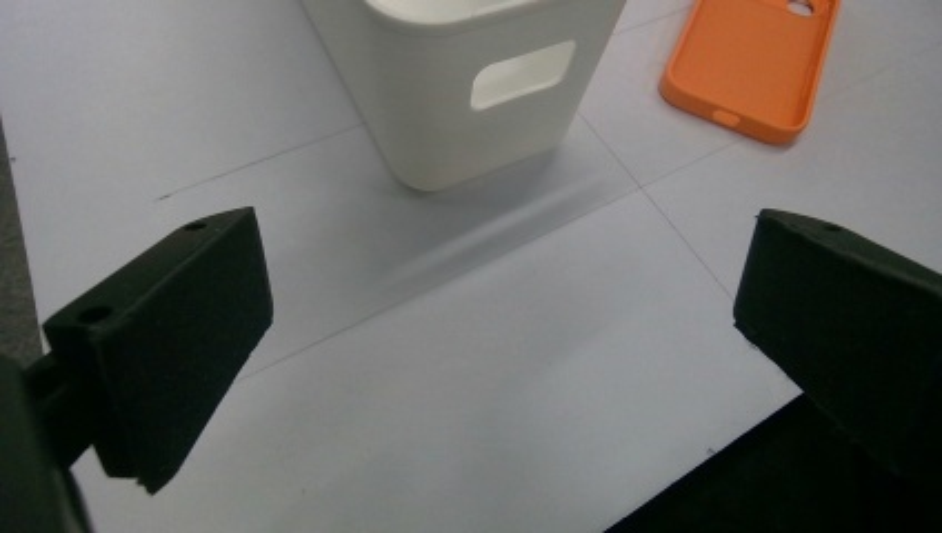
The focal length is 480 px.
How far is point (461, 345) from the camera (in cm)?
18.7
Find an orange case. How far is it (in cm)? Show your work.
Location: (740, 78)
Edge pixels: (681, 40), (819, 76)
Size in the image = √((819 − 681)² + (76 − 40)²) = 143 px
Physical size ≈ 7.6 cm
Depth = focal length × physical size ÷ size in the image = 480 × 7.6 ÷ 143 = 25.5 cm
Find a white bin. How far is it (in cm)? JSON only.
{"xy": [465, 72], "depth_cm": 15.2}
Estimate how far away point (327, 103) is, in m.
0.237
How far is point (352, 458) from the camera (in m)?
0.166
